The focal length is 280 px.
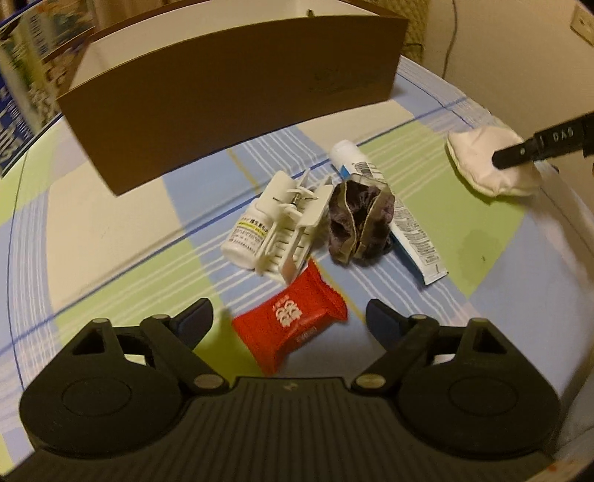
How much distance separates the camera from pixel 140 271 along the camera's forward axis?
7.59 inches

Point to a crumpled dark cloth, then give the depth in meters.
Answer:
[358, 222], 0.168 meters

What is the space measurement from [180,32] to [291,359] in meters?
0.447

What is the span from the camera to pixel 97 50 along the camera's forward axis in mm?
258

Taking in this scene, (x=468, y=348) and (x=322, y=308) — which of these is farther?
(x=322, y=308)

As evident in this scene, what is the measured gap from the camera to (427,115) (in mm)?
303

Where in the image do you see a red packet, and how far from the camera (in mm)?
(291,322), 150 mm

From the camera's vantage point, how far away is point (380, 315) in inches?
4.71

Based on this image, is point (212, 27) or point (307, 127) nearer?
point (307, 127)

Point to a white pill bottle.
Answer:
(243, 237)

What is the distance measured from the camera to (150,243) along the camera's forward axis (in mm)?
205

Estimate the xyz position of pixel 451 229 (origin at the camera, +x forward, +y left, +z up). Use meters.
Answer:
(0.213, -0.141, 0.005)

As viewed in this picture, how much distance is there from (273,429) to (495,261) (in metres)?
0.237

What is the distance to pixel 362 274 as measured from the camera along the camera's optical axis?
19.3cm

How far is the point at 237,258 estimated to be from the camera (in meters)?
0.186

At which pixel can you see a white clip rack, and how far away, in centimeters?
(293, 222), 17.6 centimeters

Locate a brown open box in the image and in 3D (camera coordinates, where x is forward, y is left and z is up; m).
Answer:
(230, 96), at (0.213, 0.051, 0.119)

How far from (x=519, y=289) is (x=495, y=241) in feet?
0.169

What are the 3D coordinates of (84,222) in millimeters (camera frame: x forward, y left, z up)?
(214, 199, 12)

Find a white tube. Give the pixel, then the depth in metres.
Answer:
(415, 238), 0.190 metres

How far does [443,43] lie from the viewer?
2.133ft

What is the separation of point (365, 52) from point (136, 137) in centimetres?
23.4

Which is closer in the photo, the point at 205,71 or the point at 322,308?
the point at 322,308
